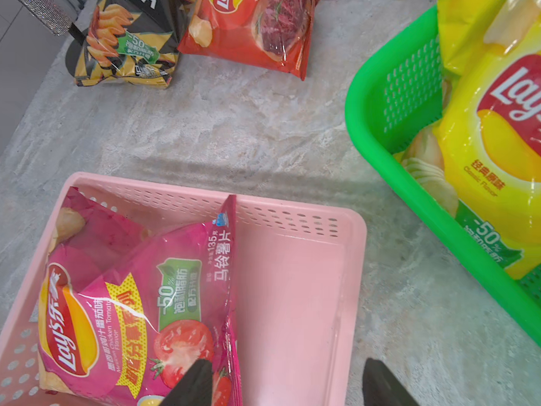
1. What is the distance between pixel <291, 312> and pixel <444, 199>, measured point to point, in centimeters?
~18.2cm
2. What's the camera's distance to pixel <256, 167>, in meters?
~0.358m
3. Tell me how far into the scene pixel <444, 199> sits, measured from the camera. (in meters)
~0.215m
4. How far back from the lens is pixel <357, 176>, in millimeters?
~312mm
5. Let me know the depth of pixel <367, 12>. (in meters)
~0.386m
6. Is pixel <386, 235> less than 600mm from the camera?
yep
